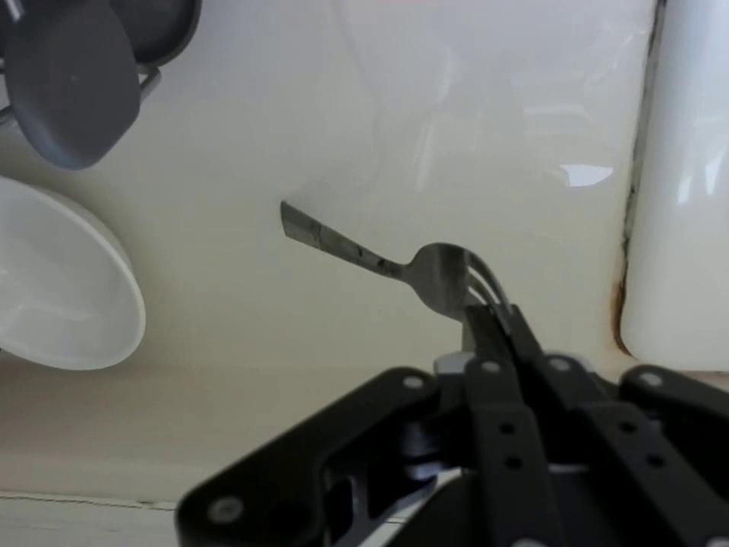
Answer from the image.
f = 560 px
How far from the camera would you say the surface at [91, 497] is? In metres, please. The depth is 0.34m.
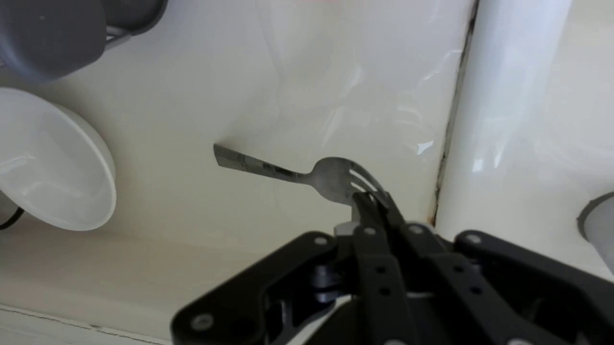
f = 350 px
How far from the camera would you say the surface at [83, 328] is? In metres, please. The depth is 0.30m.
